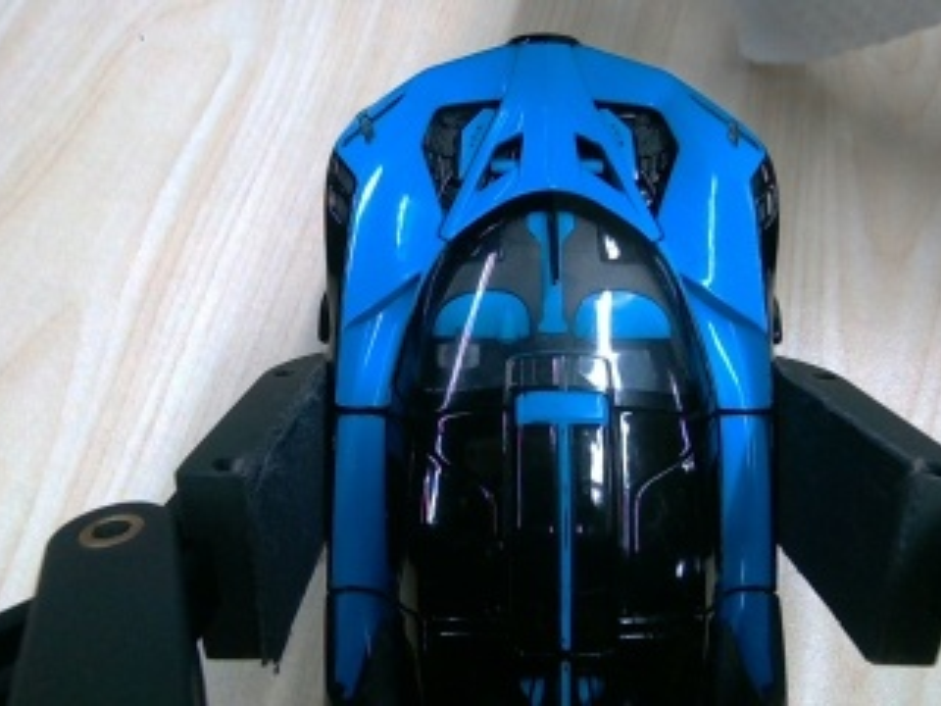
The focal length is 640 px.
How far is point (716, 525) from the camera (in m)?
0.077
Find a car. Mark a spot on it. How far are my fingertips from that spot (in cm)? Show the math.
Where the fingertips would meet: at (542, 395), depth ≈ 11.4 cm
Car: at (551, 330), depth ≈ 7.7 cm
Ahead = object depth - fingertip depth = 7.7 - 11.4 = -3.7 cm
Right of the fingertips ≈ -0.2 cm
Down from the fingertips ≈ -1.0 cm
Distance = √(ahead² + right² + down²) = √((-3.7)² + (-0.2)² + (-1.0)²) = 3.8 cm
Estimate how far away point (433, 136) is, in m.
0.088
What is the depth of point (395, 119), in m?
0.089
